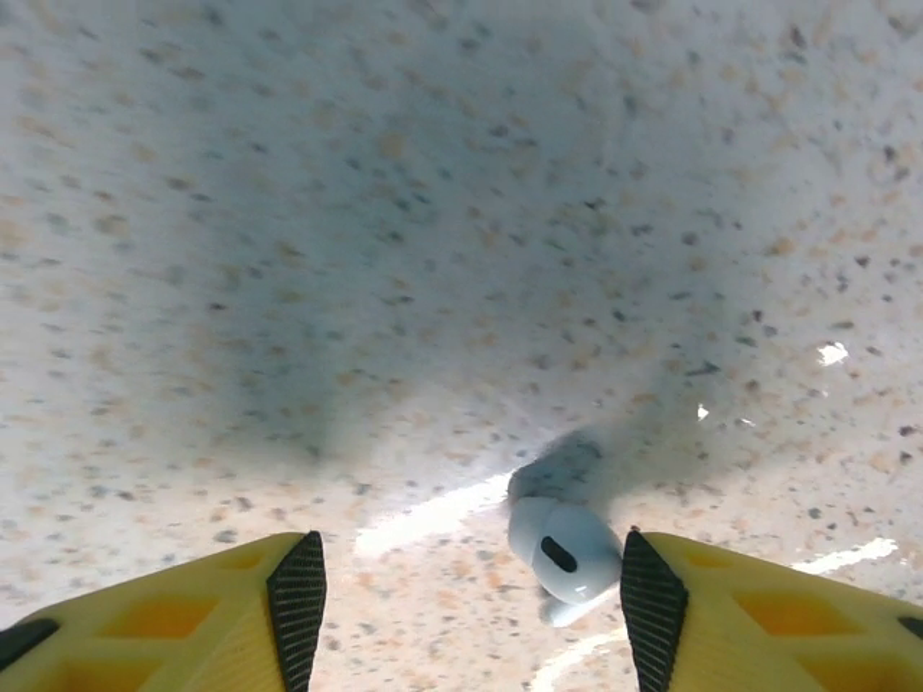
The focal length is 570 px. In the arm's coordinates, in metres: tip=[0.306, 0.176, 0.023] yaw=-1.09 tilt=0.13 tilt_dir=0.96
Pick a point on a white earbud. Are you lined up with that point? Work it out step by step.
White earbud: pixel (566, 554)
Spot straight below the gripper: (476, 506)
Error right in the image ≈ 0.016 m
Error up in the image ≈ 0.000 m
Image right, in the arm's axes = (cos(yaw), sin(yaw)) = (cos(-1.09), sin(-1.09)) = (0.462, -0.887)
Image up, in the arm's axes = (-sin(yaw), cos(yaw)) = (0.887, 0.462)
Move = error right × image right + error up × image up = 0.016 × (0.462, -0.887) + 0.000 × (0.887, 0.462) = (0.007, -0.014) m
New position = tip + move = (0.306, 0.176) + (0.007, -0.014) = (0.313, 0.162) m
Distance to move = √(0.007² + (-0.014)²) = 0.016 m
Lined up (within 0.02 m)? 0.016 < 0.02, so yes
